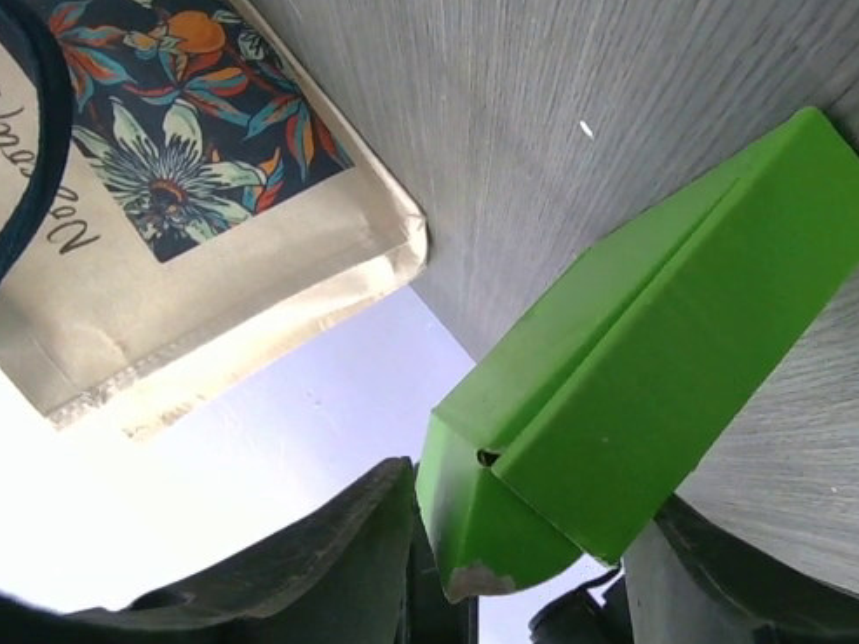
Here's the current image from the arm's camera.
Tell me the sideways offset of the bright green paper box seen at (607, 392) relative to the end effector. (Unit: cm) Reply in plain English.
Answer: 1.6cm to the right, more or less.
Estimate depth: the bright green paper box. (Unit: cm) Reply in plain English.
Answer: The depth is 11.3cm.
